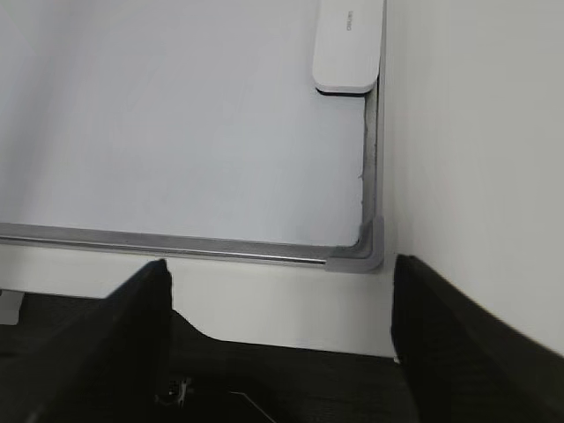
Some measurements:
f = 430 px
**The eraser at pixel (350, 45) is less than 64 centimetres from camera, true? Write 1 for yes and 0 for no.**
1

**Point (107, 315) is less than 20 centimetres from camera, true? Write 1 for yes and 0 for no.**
1

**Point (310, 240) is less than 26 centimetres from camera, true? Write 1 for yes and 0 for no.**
0

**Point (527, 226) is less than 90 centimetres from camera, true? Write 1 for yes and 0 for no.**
1

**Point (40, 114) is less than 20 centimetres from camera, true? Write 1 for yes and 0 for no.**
0

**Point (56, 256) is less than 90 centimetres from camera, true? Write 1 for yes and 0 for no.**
1

